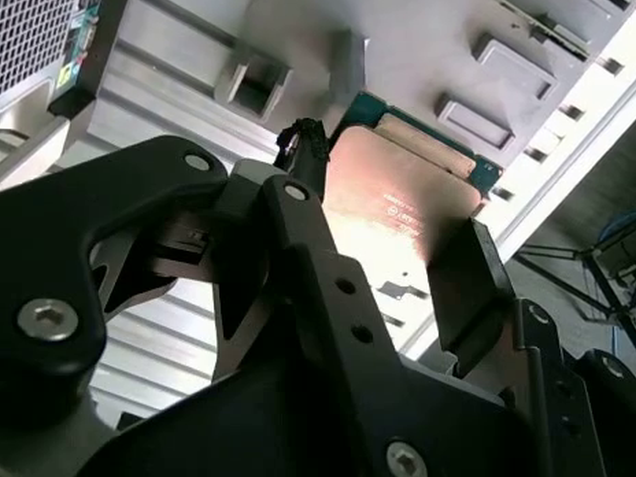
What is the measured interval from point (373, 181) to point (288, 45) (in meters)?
0.250

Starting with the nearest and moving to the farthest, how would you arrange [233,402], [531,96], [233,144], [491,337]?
[233,402]
[491,337]
[531,96]
[233,144]

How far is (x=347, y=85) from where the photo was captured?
0.276m

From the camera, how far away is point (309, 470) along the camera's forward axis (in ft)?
0.220

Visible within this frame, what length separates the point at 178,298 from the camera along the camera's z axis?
0.504m

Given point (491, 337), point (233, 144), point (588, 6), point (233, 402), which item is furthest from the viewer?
point (233, 144)

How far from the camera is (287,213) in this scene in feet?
0.342

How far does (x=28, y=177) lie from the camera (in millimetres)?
320

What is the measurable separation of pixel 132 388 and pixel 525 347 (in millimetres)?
548

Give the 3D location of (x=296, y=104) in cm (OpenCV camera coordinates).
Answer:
(-1.5, -9.5, 38.8)

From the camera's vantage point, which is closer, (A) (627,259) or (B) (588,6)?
(B) (588,6)

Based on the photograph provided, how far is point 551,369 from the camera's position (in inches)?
3.84

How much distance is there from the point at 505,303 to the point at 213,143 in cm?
32.6

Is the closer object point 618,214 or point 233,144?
point 233,144

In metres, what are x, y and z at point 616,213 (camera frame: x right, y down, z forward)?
(0.790, -0.067, 1.388)

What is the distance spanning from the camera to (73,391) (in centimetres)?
6.6

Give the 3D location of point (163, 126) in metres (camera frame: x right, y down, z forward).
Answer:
(-0.114, -0.083, 0.411)

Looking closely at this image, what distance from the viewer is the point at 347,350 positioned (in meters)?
0.076

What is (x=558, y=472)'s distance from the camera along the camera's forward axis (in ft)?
0.246

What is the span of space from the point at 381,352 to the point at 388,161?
2.88 inches

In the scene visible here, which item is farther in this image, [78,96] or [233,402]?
[78,96]

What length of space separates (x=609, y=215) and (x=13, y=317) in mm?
1559

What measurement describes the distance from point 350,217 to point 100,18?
0.919 feet
